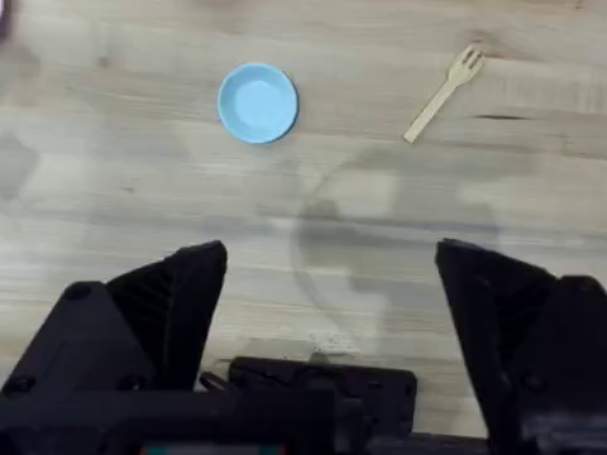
Distance between the spot at column 271, row 180 and the fork @ column 443, row 96 please
Round it. -> I'd say 19 centimetres.
How far from the camera would you say the fork @ column 443, row 96 is? Round it. -> The fork @ column 443, row 96 sits about 46 centimetres away.
What's the camera depth reading for the spot at column 297, row 95? Round it. -> Around 47 centimetres.
What depth would a depth sensor at the camera report for the spot at column 70, row 250? Round it. -> The depth is 50 centimetres.
How much distance lies between the spot at column 70, row 250 and the spot at column 311, row 24, point to point? Round it. -> About 34 centimetres, straight-line.
What depth does the camera see the spot at column 263, row 278 at? Round it. -> Maybe 49 centimetres.
Looking at this photo, what's the depth of the spot at column 271, row 180? Round it. -> Roughly 48 centimetres.
60 centimetres — is the spot at column 58, row 56 closer than that to the camera? Return a boolean. -> true
